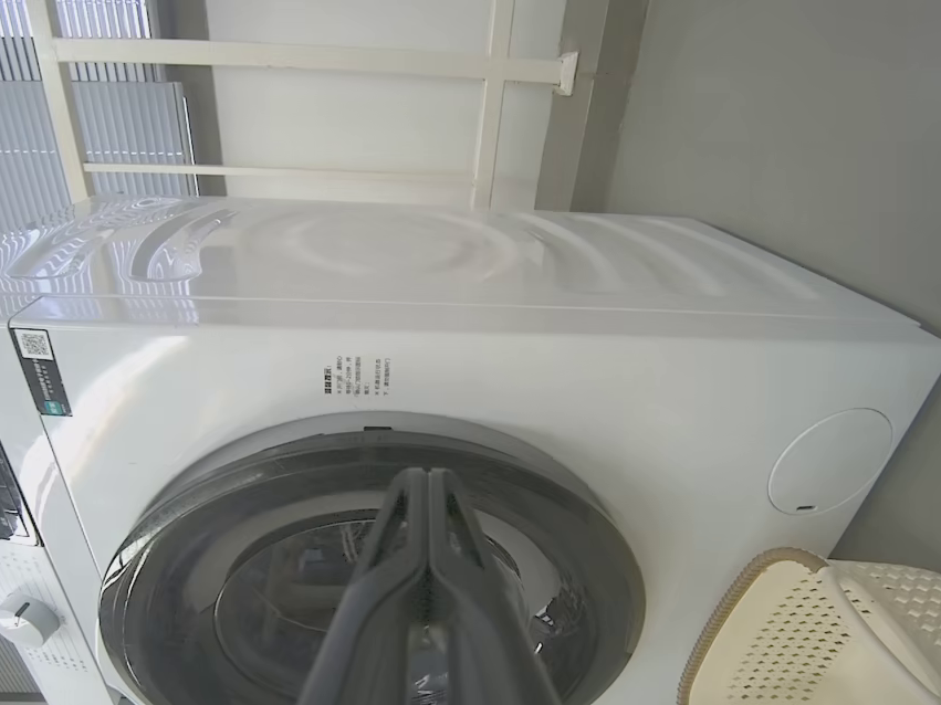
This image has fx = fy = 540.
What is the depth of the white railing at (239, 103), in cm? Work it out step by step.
Physical span ≈ 76.0 cm
Edge pixels: (48, 103), (501, 103)
Apparent span = 501 − 48 = 453 px
Distance from the camera = focal length × physical span ÷ apparent span = 540 × 76.0 ÷ 453 = 90.6 cm
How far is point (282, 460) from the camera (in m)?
0.348
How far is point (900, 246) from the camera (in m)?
0.432
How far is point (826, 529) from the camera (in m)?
0.457
